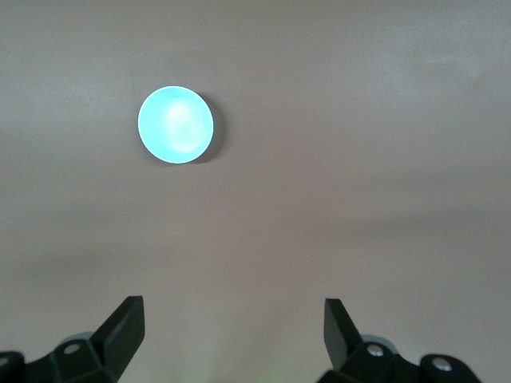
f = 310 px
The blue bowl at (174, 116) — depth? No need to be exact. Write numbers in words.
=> Five hundred twenty-four millimetres.
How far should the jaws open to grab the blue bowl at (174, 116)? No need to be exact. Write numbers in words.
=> One hundred nineteen millimetres.
